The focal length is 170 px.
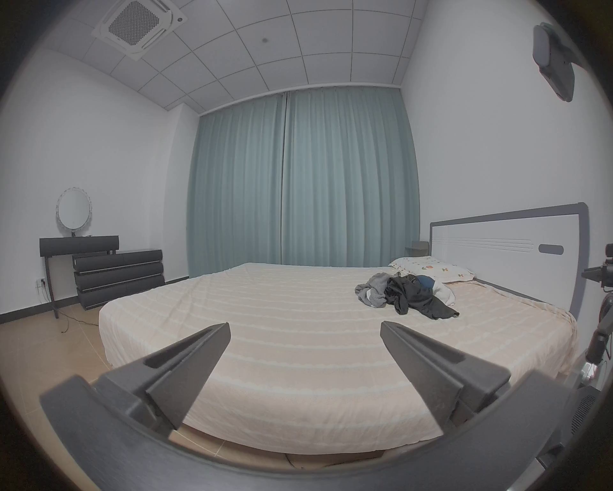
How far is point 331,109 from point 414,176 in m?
1.402

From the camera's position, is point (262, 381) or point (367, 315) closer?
point (262, 381)

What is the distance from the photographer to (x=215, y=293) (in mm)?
779

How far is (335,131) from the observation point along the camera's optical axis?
1839 millimetres

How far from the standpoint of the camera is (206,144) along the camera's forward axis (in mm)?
2182

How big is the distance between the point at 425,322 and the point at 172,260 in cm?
290.0

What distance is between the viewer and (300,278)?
113.7cm

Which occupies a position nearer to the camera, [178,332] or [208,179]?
[178,332]

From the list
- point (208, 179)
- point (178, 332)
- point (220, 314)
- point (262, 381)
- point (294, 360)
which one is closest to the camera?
point (262, 381)

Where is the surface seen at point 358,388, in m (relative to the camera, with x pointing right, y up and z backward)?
(0.107, -0.292, -0.262)

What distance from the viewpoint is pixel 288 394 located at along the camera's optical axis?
10.08 inches

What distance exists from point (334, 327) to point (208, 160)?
281.9 centimetres

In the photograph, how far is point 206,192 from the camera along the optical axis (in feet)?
7.192

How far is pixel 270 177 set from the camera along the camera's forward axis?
1.997m

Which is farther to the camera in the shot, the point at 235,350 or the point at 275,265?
the point at 275,265

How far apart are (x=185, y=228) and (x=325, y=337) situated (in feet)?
9.150

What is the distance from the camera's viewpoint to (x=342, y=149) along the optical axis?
1.837 metres

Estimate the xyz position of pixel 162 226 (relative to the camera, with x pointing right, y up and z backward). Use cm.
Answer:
(-202.4, 26.5, -185.9)

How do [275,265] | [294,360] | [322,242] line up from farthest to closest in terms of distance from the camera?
1. [322,242]
2. [275,265]
3. [294,360]

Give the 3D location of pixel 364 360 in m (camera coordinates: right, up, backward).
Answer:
(0.145, -0.287, -0.348)

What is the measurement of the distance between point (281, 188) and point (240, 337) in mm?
1827

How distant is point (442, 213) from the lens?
1.264 meters

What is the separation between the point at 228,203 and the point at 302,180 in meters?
1.073
